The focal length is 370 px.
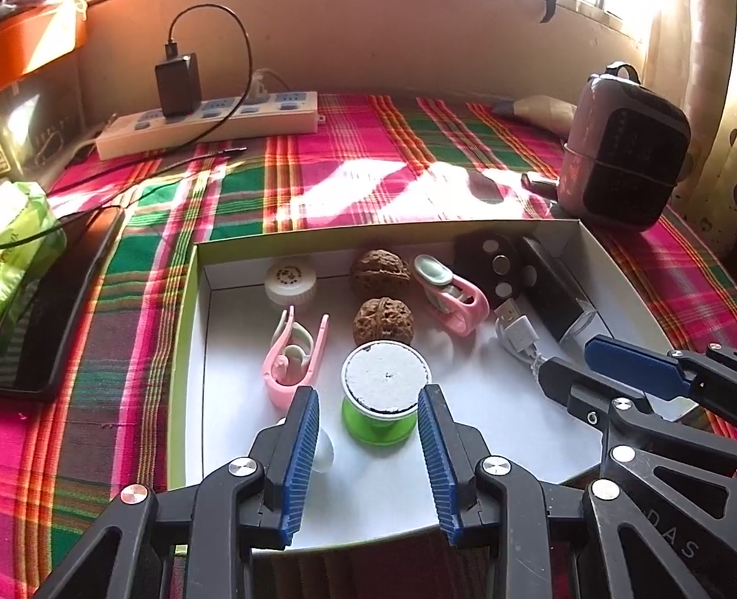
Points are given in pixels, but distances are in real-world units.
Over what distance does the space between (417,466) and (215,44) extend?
21.01 inches

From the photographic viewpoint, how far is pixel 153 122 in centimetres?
32.0

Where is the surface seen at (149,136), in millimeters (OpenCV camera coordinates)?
(-231, -173, 312)

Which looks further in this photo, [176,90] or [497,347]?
[176,90]

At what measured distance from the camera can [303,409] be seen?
10.3cm

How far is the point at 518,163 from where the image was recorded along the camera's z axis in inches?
13.76

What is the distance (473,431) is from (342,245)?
128 millimetres

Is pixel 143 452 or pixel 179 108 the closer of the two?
pixel 143 452

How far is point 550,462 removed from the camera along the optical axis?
0.478 feet

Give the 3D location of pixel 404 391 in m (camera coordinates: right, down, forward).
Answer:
(0.013, 0.034, 0.132)

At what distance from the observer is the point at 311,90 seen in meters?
0.456

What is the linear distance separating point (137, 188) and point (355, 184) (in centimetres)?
19.4

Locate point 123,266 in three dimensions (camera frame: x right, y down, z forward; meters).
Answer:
(-0.164, -0.022, 0.207)

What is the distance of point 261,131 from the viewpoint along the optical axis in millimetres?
336

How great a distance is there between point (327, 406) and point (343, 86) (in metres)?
0.461

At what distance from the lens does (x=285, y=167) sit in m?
0.292

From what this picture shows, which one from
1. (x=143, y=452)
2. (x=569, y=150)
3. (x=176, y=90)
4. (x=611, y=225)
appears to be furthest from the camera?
(x=176, y=90)

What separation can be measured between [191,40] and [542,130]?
1.645 feet

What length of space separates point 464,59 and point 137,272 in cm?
50.1

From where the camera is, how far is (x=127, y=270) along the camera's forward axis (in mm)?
205

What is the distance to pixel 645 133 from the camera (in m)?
0.207

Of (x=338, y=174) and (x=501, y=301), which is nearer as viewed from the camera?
(x=501, y=301)

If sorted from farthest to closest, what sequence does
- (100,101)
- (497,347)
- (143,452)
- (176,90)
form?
1. (100,101)
2. (176,90)
3. (497,347)
4. (143,452)
